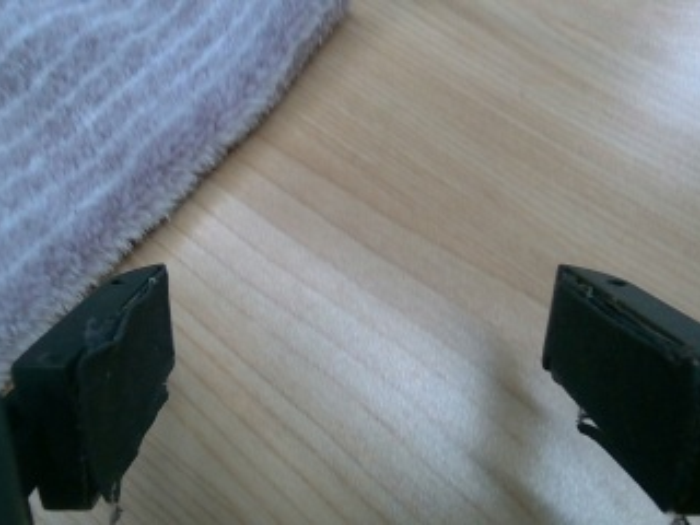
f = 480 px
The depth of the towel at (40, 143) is 13.8 centimetres.
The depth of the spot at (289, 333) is 12.4 centimetres.
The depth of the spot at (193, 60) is 14.8 centimetres.
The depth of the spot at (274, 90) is 14.9 centimetres.
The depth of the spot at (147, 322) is 8.2 centimetres.
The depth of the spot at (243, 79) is 14.4 centimetres.
